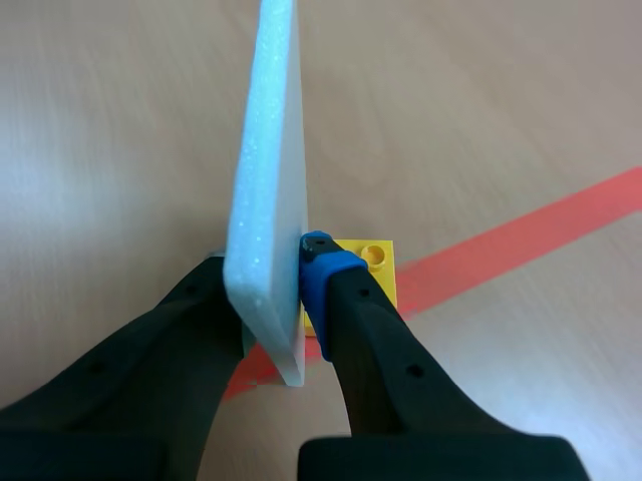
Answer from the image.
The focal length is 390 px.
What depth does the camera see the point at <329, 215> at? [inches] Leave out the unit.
7.4

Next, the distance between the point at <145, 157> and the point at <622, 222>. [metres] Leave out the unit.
0.240

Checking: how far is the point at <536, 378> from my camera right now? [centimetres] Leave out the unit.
15.8

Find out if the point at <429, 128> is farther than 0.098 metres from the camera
Yes

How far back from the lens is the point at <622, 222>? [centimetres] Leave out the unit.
19.1

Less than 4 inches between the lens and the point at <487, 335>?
No

